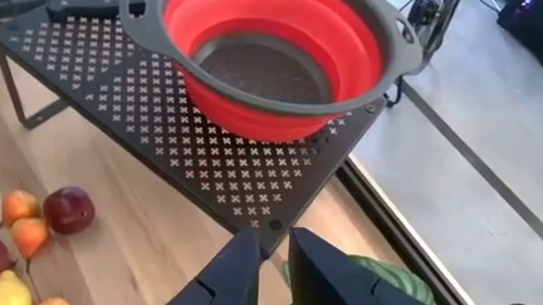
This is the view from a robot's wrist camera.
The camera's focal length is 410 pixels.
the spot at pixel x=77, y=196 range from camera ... 38.1 cm
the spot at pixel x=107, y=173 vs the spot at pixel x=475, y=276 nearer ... the spot at pixel x=107, y=173
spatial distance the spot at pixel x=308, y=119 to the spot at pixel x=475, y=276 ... 150.3 cm
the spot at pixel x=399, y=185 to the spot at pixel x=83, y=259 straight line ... 147.3 cm
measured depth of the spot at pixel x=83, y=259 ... 38.7 cm
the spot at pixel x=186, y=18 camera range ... 35.5 cm
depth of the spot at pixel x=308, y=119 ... 29.2 cm
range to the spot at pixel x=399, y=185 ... 168.3 cm
